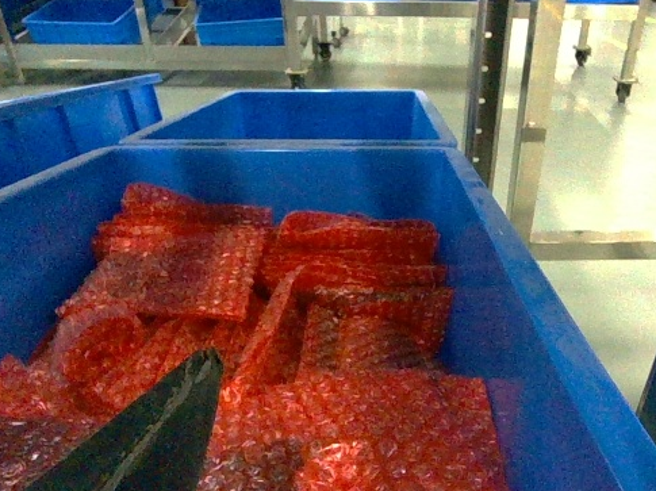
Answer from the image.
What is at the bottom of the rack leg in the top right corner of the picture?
A caster wheel

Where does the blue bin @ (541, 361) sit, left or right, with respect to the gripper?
Should be right.

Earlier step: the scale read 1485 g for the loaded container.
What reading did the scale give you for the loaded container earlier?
The scale read 1485 g for the loaded container.

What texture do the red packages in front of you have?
Bumpy, like bubble wrap

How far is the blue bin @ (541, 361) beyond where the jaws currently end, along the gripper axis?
I'd say 8.1 cm.

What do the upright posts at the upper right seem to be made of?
Metal

